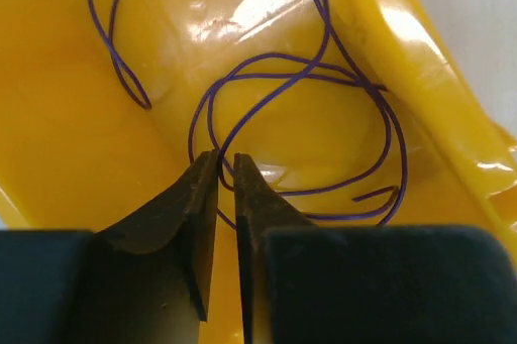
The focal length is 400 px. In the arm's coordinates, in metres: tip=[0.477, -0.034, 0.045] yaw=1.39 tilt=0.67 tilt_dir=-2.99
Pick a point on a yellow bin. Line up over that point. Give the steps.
Yellow bin: at (16, 71)
Going straight down, the gripper lands at: (240, 142)
Gap right in the image: about -0.063 m
Gap up in the image: about 0.036 m
Image right, in the arm's axes = (cos(yaw), sin(yaw)) = (cos(1.39), sin(1.39)) = (0.180, 0.984)
Image up, in the arm's axes = (-sin(yaw), cos(yaw)) = (-0.984, 0.180)
Move = gap right * image right + gap up * image up = -0.063 * (0.180, 0.984) + 0.036 * (-0.984, 0.180) = (-0.047, -0.056) m
Goal = tip + move = (0.477, -0.034) + (-0.047, -0.056) = (0.430, -0.090) m
Distance to move = sqrt((-0.047)^2 + (-0.056)^2) = 0.073 m
Lined up to begin with (within 0.02 m)? 0.073 >= 0.02, so no
